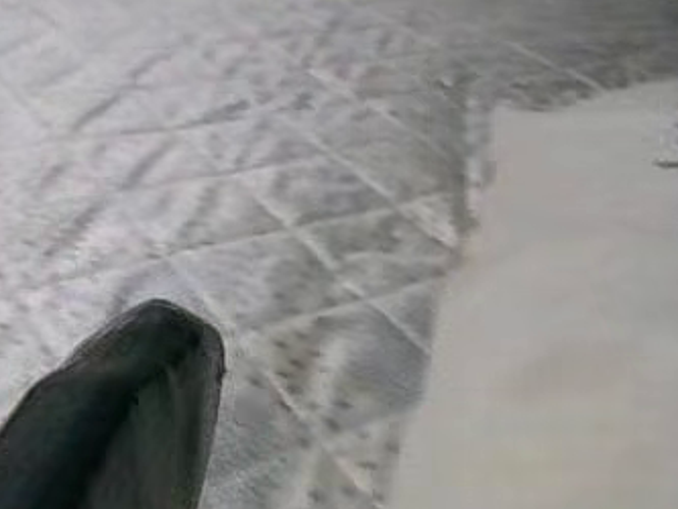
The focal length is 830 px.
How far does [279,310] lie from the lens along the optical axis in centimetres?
54.2

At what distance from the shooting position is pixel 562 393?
28.9cm

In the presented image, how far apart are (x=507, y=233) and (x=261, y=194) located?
27.9cm

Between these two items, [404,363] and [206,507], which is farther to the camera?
[404,363]

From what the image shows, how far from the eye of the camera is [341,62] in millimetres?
934

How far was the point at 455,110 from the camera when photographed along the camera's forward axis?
2.763ft

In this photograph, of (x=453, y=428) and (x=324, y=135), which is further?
(x=324, y=135)

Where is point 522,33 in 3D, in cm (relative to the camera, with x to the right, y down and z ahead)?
(23.6, -28.3, 106.7)

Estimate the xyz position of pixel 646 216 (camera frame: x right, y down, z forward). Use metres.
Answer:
(0.137, -0.017, 0.360)

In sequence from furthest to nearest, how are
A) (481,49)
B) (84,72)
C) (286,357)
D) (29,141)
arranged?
1. (481,49)
2. (84,72)
3. (29,141)
4. (286,357)

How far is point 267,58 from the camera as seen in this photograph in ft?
3.047

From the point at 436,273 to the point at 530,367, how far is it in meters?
0.278

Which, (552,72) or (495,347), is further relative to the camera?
(552,72)

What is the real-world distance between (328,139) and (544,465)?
53.2 centimetres

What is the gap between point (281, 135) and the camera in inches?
30.00

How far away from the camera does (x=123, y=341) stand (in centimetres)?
8.6

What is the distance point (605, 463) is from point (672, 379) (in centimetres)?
3.9

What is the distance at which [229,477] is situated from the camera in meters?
0.421

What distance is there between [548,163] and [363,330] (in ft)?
0.511

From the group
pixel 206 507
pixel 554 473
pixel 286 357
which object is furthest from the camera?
pixel 286 357

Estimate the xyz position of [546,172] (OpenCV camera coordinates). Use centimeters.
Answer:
(11.8, -4.7, 46.7)

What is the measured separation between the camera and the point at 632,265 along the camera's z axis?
0.332m

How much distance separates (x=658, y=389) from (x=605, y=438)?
0.026 meters
